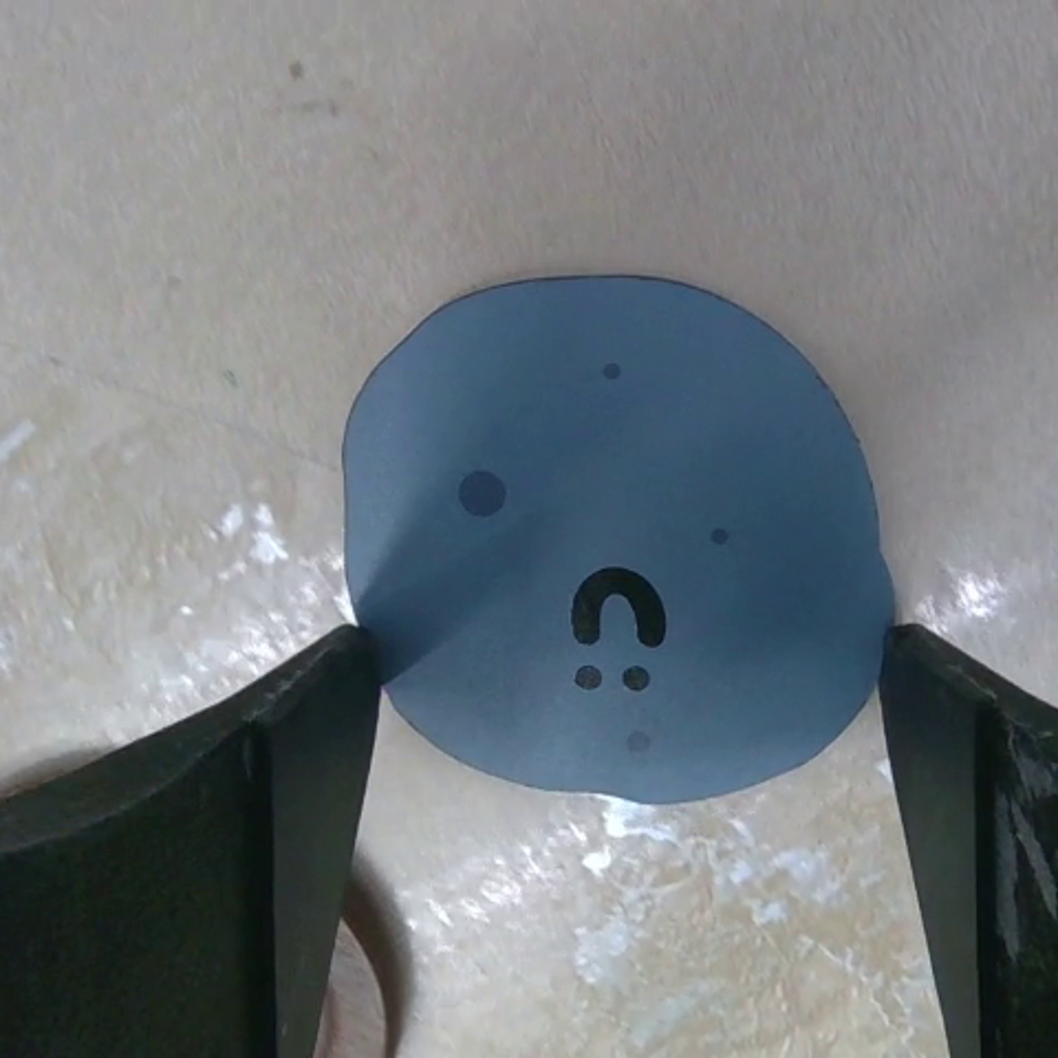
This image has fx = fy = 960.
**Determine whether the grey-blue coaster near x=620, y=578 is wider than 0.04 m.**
yes

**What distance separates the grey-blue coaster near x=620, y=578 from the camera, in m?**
approximately 0.145 m

